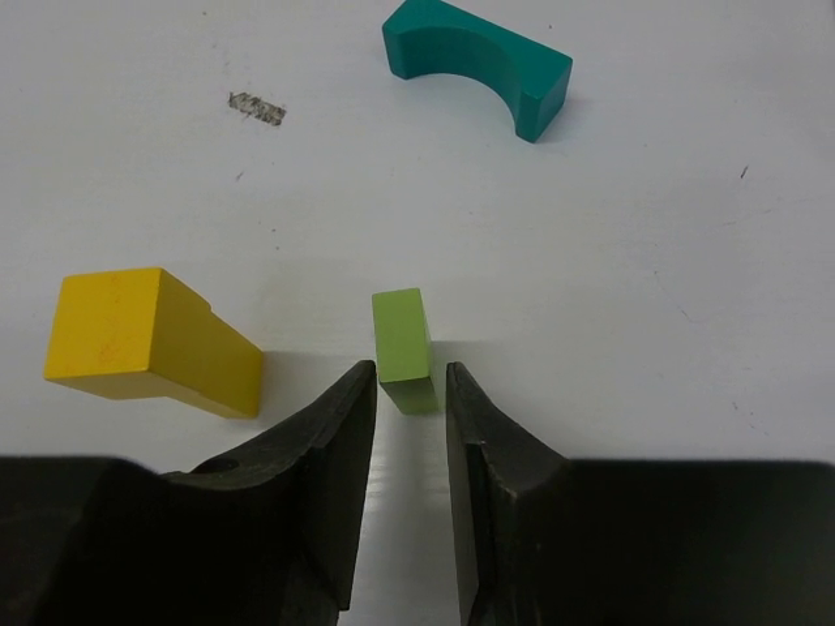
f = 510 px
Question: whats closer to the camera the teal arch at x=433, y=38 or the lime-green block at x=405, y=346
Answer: lime-green block

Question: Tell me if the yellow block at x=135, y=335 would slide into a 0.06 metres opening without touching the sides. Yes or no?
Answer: Yes.

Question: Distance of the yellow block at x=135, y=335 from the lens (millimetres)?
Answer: 112

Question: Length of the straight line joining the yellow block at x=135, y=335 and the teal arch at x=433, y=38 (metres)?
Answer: 0.166

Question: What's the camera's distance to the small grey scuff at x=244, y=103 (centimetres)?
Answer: 23.0

